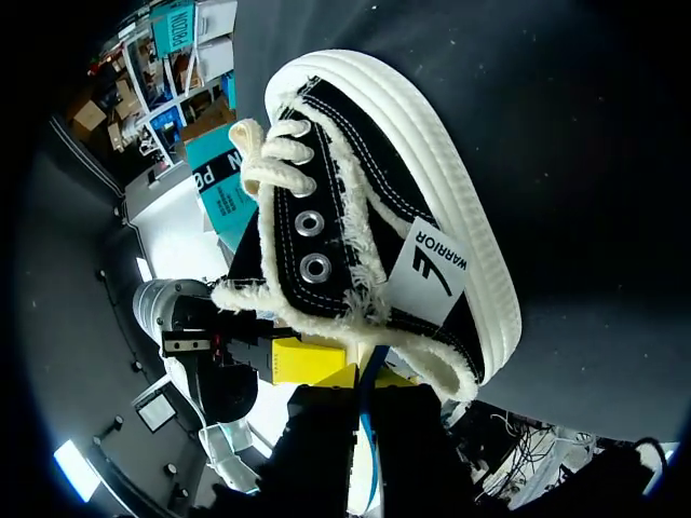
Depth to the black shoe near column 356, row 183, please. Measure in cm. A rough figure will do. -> 9 centimetres
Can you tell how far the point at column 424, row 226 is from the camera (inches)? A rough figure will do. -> 3 inches
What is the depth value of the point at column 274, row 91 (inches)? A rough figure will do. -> 4 inches
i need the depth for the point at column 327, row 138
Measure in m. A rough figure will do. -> 0.09 metres
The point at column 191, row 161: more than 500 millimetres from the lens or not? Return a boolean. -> false
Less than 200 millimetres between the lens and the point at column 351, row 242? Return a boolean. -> true
